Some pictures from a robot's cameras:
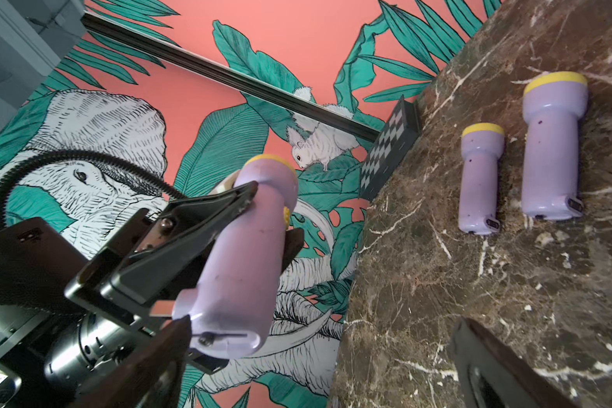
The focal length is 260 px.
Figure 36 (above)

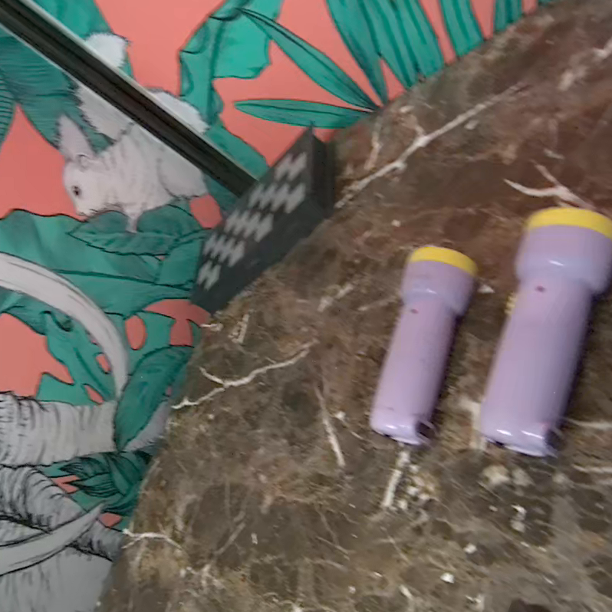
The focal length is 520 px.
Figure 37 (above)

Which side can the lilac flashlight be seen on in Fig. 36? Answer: right
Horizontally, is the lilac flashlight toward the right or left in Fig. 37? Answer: right
